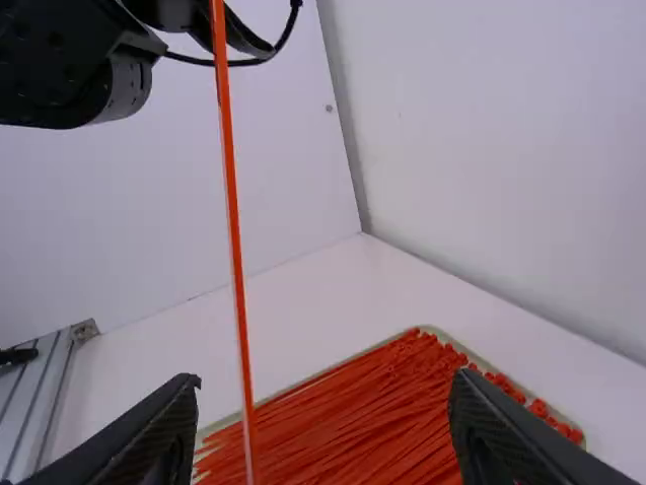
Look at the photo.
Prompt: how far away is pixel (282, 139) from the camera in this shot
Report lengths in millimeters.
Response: Looks like 846 mm.

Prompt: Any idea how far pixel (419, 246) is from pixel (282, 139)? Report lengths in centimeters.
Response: approx 36.5 cm

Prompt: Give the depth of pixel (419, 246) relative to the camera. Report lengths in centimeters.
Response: Approximately 82.7 cm.

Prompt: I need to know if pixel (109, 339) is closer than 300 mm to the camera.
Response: No.

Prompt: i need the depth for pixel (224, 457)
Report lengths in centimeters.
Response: Roughly 44.3 cm from the viewpoint.

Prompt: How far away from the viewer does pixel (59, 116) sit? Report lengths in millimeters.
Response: Around 192 mm.

